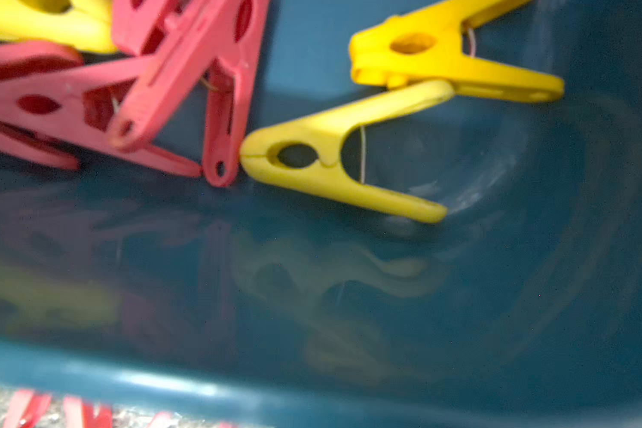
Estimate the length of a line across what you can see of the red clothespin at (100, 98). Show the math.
Actual size ≈ 2.3 cm
Opposite edges: (86, 147), (112, 61)
Size in the image = √((112 − 86)² + (147 − 61)²) = 90 px
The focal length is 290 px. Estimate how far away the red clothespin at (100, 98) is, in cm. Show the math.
Depth = focal length × actual size / size in the image = 290 × 2.3 / 90 = 7.4 cm
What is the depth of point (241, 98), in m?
0.08
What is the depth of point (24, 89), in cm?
7.7
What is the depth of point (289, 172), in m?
0.08
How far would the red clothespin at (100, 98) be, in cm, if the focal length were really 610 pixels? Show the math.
Depth = focal length × actual size / size in the image = 610 × 2.3 / 90 = 15.6 cm
